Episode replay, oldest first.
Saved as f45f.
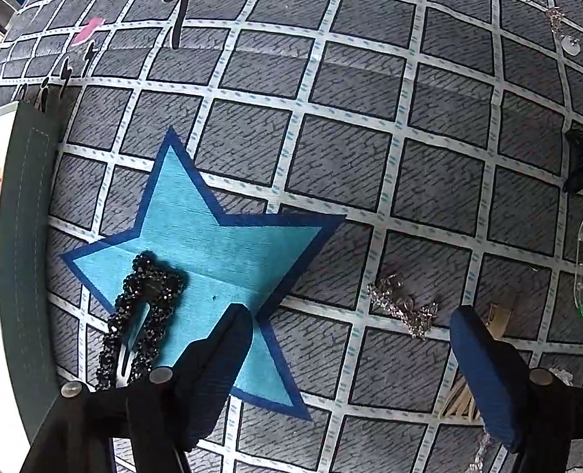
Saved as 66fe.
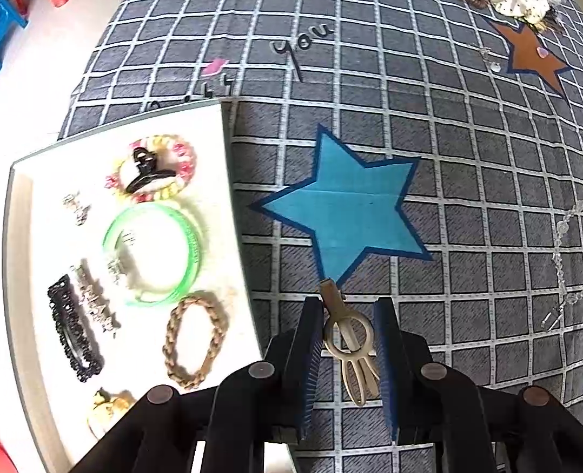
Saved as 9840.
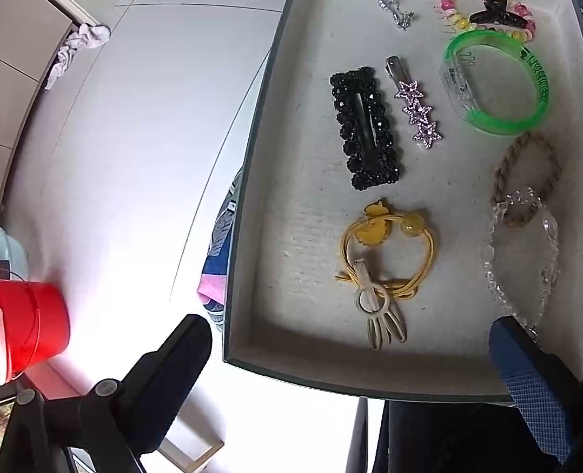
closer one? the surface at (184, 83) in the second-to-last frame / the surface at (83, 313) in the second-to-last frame The surface at (83, 313) in the second-to-last frame.
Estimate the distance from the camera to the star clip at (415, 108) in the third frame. 17.7 centimetres.
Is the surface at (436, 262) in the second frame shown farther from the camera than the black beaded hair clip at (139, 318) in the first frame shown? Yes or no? Yes.
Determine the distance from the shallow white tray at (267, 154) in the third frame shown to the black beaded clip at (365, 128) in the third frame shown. 6.0 centimetres.
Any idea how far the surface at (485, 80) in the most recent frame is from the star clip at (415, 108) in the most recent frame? 5.9 centimetres.
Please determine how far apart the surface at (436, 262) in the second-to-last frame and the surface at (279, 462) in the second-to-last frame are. 20.2 centimetres.
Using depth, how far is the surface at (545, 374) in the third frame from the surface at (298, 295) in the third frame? 14.6 centimetres.
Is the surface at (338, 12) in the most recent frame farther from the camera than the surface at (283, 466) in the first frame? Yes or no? Yes.
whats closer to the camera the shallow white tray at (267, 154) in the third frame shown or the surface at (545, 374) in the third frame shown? The surface at (545, 374) in the third frame shown.
